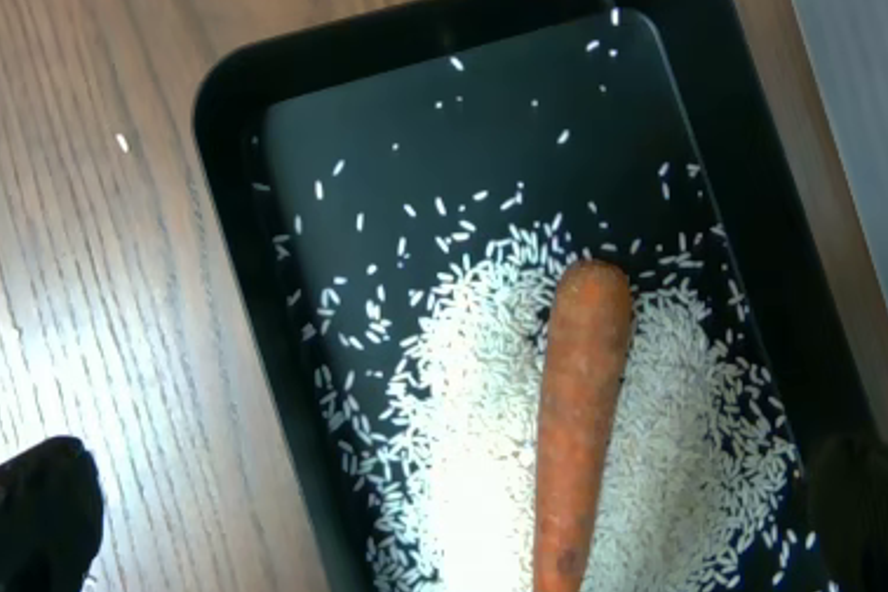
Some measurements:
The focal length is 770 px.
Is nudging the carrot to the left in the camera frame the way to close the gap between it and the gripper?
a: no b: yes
b
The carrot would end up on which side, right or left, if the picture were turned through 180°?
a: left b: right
a
